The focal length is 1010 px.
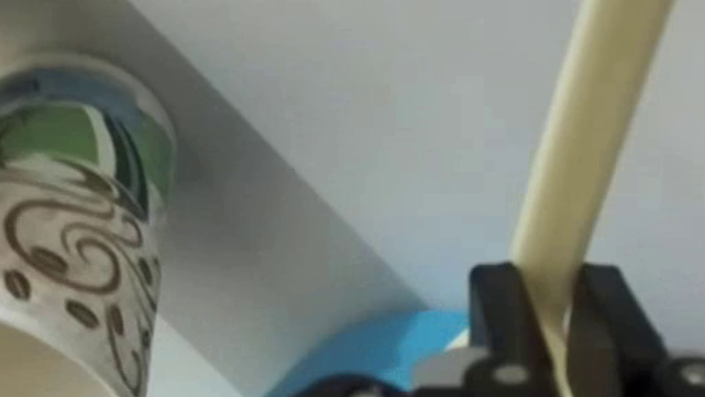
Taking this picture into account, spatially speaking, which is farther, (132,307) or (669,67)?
(669,67)

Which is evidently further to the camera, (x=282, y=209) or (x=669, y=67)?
(x=282, y=209)

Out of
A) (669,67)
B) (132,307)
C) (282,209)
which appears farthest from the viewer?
(282,209)

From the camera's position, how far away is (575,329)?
16.6 cm

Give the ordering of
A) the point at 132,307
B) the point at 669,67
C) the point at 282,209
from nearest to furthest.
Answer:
the point at 132,307
the point at 669,67
the point at 282,209

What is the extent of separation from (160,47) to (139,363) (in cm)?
10.2

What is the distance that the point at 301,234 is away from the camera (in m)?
0.32

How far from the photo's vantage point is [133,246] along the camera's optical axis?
0.24 metres

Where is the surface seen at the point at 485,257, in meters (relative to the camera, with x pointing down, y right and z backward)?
(0.019, 0.043, -0.323)

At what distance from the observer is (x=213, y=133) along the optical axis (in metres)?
0.30

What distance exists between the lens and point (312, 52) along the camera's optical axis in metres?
0.28

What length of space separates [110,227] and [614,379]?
137 mm

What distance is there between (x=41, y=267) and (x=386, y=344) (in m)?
0.13

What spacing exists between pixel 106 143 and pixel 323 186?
0.249 feet

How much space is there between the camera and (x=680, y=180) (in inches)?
11.78

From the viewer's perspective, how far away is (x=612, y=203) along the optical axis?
1.003ft

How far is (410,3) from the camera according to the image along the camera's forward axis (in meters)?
0.27

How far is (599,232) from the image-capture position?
1.026 ft

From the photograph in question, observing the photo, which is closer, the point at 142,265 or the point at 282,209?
the point at 142,265

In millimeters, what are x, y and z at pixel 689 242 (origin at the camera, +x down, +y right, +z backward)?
(14, 104, -312)

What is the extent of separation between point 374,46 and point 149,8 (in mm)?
63

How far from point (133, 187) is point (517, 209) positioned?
119mm

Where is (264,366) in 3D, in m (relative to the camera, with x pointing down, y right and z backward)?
(0.061, -0.032, -0.362)
